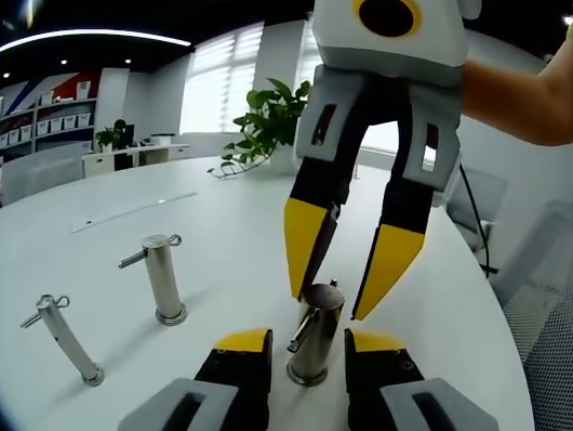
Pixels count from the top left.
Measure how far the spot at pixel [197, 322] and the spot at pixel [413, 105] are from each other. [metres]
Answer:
0.197 m
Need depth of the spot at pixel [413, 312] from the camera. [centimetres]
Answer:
17.3 cm
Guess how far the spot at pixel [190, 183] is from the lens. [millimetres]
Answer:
582 mm
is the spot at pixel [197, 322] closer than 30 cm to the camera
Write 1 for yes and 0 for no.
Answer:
1
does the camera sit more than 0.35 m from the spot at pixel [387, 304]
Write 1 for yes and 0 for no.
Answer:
0
